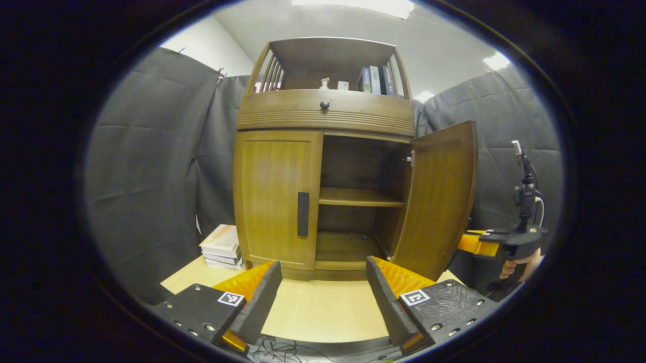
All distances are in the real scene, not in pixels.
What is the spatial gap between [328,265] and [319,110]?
25.05 inches

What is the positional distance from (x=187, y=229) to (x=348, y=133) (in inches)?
45.35

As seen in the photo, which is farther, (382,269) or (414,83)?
(414,83)

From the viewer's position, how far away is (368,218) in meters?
0.901

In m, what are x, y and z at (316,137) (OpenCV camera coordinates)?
(-0.018, -0.158, 0.466)

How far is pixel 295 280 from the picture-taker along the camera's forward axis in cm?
55.4

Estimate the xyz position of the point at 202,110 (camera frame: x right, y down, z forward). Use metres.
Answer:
(-0.893, -0.625, 0.832)

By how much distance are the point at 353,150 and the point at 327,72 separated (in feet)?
1.955

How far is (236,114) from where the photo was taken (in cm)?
98.5

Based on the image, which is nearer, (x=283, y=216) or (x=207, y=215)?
(x=283, y=216)

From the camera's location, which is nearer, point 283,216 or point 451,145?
point 451,145

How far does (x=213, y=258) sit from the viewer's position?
1.739 feet

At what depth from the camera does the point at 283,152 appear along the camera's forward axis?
476 mm

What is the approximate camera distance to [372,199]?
56.8 centimetres

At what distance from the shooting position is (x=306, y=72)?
0.775 metres

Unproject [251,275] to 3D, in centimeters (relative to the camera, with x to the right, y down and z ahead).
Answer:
(-6.0, 8.7, 10.6)

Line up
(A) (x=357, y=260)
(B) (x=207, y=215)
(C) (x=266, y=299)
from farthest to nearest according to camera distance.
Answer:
(B) (x=207, y=215) > (A) (x=357, y=260) > (C) (x=266, y=299)

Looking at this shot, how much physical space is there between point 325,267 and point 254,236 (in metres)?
0.309

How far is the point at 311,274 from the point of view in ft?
2.006

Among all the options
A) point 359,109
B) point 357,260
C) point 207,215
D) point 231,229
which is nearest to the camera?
point 359,109

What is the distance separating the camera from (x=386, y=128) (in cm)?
44.8

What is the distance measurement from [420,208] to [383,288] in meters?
0.391

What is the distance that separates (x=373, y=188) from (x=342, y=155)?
0.891 feet
